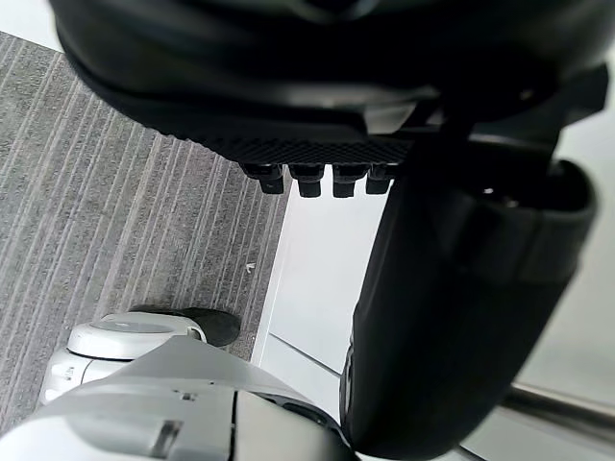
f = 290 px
pixel (232, 169) → pixel (568, 317) length (cm): 62
depth reading for pixel (34, 284) (cm): 49
pixel (232, 169) camera range (cm): 63
